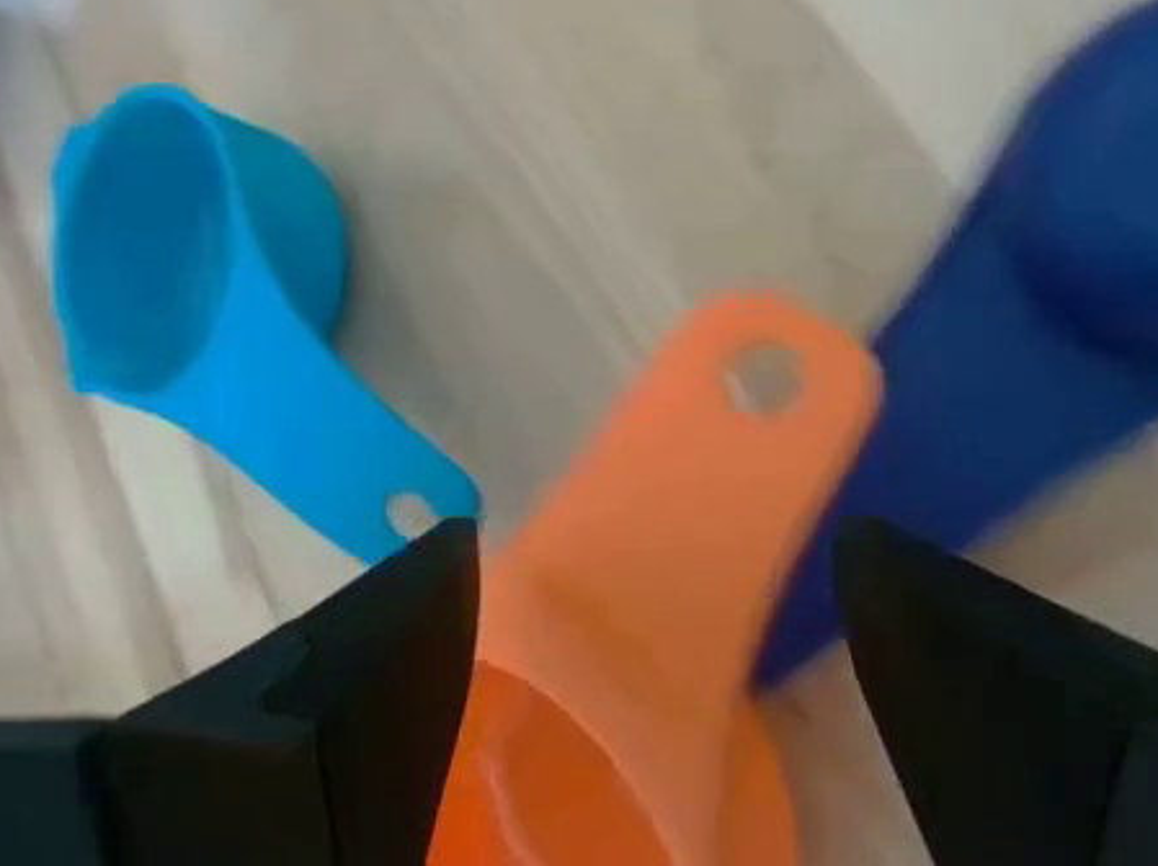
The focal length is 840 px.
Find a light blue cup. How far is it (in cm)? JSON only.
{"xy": [199, 230], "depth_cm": 22.0}
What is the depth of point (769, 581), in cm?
10.9
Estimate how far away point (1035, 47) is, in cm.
12.6
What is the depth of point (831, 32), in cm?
14.2
